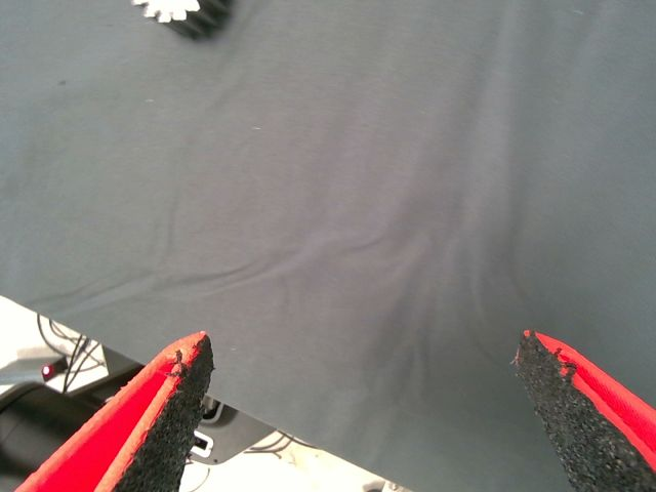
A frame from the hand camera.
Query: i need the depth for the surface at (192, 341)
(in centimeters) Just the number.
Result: 8.6
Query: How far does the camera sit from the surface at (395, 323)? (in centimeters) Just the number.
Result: 22.3
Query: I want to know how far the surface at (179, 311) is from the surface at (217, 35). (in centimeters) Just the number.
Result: 15.9
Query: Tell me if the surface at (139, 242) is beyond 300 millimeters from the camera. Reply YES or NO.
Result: NO
